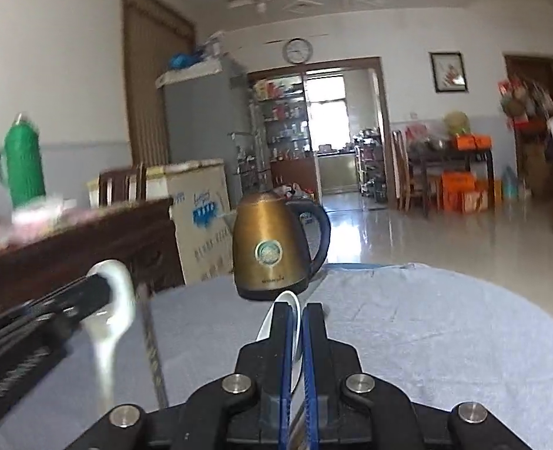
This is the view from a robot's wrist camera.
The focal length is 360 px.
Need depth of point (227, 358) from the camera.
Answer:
0.514 m
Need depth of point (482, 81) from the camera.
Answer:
4.045 m
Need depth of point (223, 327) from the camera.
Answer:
0.618 m
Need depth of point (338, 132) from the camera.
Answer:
4.838 m
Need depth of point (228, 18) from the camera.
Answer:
4.064 m
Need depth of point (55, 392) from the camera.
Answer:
0.423 m
